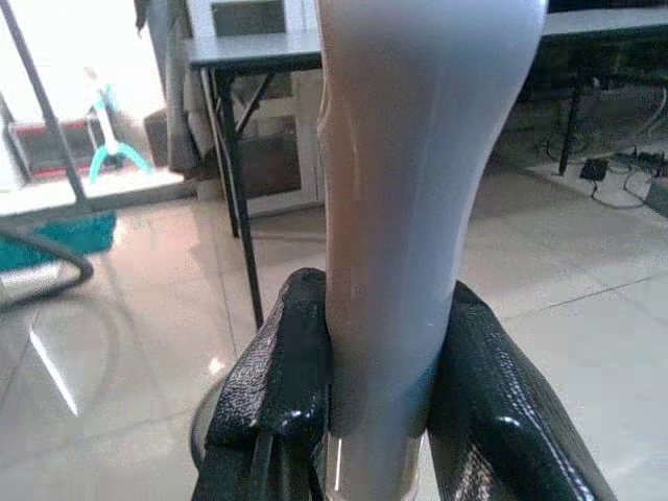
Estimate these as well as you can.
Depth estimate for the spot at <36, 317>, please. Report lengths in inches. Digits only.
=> 42
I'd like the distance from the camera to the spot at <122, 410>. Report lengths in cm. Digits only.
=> 85
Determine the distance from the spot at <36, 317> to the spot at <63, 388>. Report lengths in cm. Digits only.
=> 28
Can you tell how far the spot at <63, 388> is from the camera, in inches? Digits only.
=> 35
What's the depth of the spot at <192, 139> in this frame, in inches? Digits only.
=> 57
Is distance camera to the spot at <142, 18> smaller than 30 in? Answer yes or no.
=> no
